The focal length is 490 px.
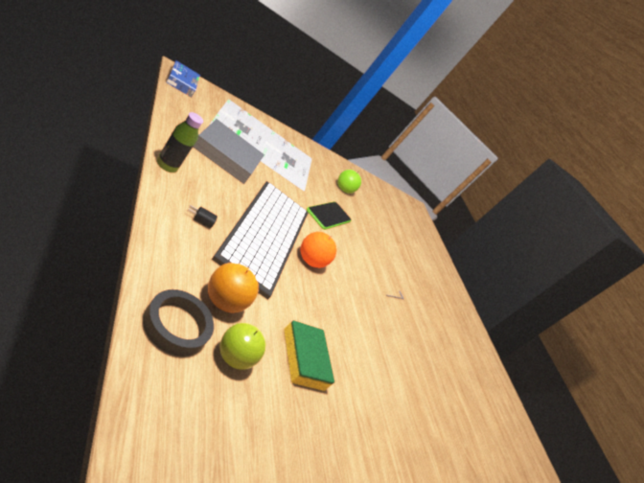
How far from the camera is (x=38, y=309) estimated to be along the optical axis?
132.2 cm

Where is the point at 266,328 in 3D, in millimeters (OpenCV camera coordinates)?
(-98, 153, 864)

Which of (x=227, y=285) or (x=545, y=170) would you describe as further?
(x=545, y=170)

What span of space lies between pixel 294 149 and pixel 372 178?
1.164ft

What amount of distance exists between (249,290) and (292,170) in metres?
0.624

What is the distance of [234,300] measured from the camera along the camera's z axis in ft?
2.570

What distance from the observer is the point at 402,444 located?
2.903 ft

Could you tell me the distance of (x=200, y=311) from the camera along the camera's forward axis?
0.763m

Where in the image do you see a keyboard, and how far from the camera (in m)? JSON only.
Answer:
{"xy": [264, 237], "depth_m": 1.018}

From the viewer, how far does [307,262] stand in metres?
1.066

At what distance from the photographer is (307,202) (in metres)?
1.276

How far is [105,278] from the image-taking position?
1529 millimetres

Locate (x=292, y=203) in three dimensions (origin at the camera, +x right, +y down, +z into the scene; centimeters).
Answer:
(-7.2, -9.2, 119.5)

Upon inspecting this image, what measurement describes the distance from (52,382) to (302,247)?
73.7cm

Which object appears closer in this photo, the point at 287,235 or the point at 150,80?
the point at 287,235

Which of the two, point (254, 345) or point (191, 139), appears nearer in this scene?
point (254, 345)

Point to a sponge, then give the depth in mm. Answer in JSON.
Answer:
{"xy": [309, 356], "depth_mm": 838}

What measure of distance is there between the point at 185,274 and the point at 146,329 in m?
0.147

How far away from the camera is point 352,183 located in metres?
1.428
